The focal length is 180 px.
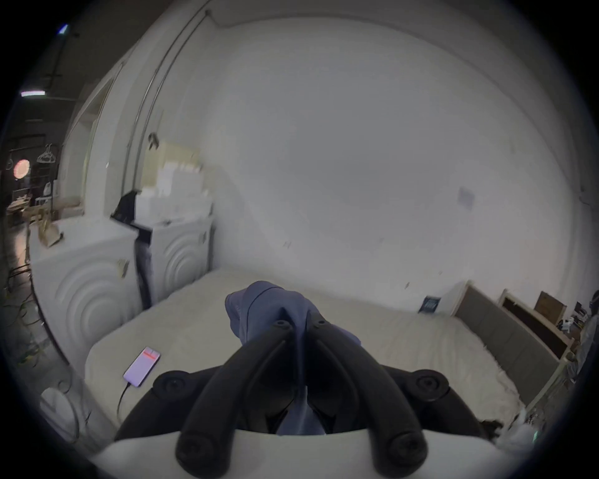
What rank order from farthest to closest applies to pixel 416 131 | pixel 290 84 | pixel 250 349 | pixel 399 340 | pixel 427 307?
1. pixel 427 307
2. pixel 290 84
3. pixel 416 131
4. pixel 399 340
5. pixel 250 349

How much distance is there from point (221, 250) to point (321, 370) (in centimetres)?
150.8

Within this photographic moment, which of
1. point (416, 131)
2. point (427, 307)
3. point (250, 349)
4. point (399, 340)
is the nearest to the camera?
point (250, 349)

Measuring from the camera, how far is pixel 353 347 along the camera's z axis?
0.070m

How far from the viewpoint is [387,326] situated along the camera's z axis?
0.921 metres

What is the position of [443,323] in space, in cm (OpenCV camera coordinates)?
(109.6, 63.7, 96.3)

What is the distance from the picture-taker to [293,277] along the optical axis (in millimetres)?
1335

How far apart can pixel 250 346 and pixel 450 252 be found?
1577 mm

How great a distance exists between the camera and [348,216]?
3.892 feet

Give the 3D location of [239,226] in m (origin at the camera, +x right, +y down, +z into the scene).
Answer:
(-0.473, -0.110, 1.348)

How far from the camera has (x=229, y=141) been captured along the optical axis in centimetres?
123.9

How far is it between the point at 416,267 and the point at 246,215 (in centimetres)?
136.4

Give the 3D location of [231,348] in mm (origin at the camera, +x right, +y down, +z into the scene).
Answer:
(-271, 428, 583)

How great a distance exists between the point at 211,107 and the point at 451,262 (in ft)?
8.102

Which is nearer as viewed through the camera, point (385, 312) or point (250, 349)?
point (250, 349)

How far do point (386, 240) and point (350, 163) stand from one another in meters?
0.591

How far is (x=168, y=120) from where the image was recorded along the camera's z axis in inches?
46.26

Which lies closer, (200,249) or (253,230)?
(200,249)

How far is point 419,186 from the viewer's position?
104.8cm

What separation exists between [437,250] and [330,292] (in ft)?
2.960

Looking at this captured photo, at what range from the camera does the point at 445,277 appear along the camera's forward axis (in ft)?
3.653

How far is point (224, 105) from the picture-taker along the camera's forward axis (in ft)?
3.871

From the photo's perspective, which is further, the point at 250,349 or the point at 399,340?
the point at 399,340
